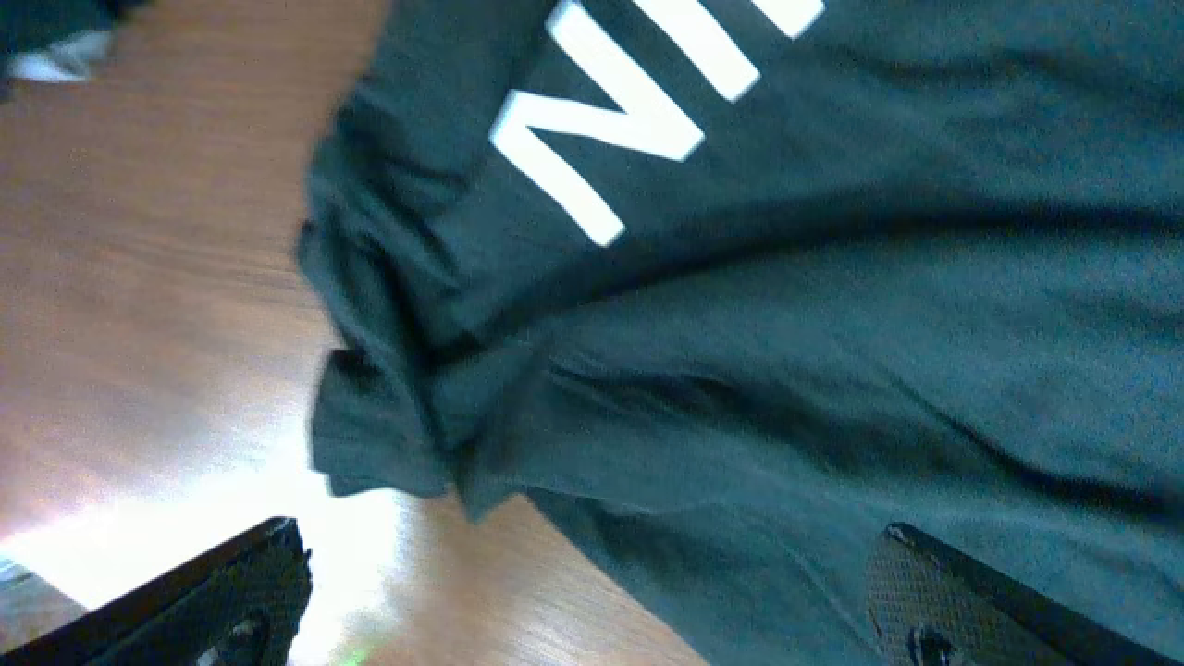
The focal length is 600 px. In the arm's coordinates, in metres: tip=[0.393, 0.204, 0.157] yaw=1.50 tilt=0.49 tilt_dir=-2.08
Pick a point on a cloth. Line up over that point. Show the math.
Cloth: pixel (750, 287)
Spot straight below the gripper: (766, 336)
Error right in the image ≈ -0.007 m
Error up in the image ≈ 0.020 m
Image right, in the arm's axes = (cos(yaw), sin(yaw)) = (cos(1.50), sin(1.50)) = (0.071, 0.997)
Image up, in the arm's axes = (-sin(yaw), cos(yaw)) = (-0.997, 0.071)
Move = error right × image right + error up × image up = -0.007 × (0.071, 0.997) + 0.020 × (-0.997, 0.071) = (-0.020, -0.006) m
Target = tip + move = (0.393, 0.204) + (-0.020, -0.006) = (0.373, 0.198) m
Length of the move = √((-0.020)² + (-0.006)²) = 0.021 m
Already lined up (within 0.02 m)? 0.021 ≥ 0.02, so no
